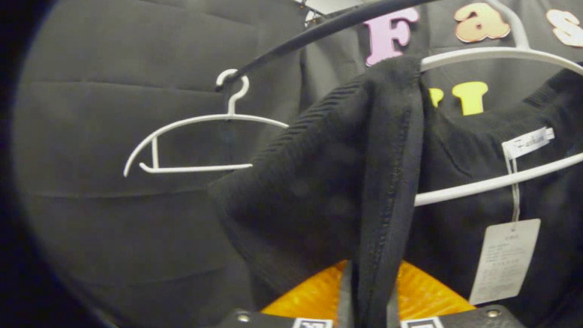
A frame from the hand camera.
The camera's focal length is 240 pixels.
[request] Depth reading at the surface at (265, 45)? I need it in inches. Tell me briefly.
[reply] The distance from the camera to the surface at (265, 45) is 41.5 inches.
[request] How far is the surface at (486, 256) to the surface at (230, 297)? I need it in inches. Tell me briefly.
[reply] The distance of the surface at (486, 256) from the surface at (230, 297) is about 41.2 inches.
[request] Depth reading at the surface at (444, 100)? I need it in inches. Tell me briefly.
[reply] In camera coordinates, the surface at (444, 100) has a depth of 28.2 inches.
